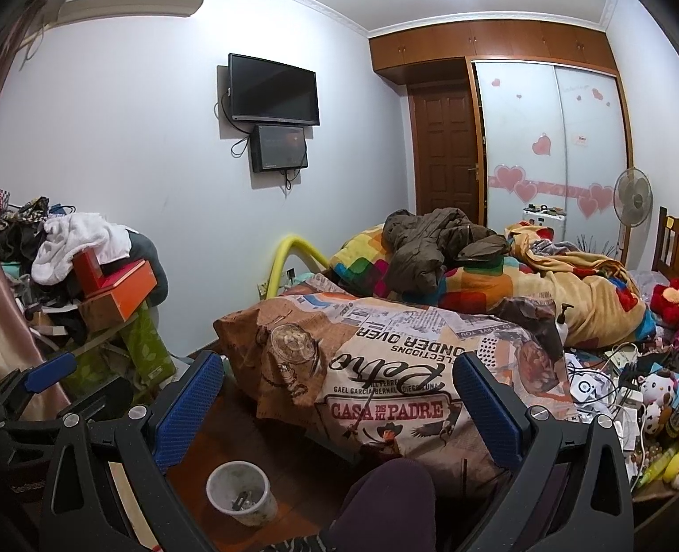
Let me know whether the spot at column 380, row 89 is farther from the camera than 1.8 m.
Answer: Yep
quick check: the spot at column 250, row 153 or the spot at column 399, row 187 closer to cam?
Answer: Pretty sure it's the spot at column 250, row 153.
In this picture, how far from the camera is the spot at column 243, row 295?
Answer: 1.57 m or so.
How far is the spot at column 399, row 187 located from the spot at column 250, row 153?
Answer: roughly 2.02 m
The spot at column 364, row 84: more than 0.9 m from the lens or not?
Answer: Yep
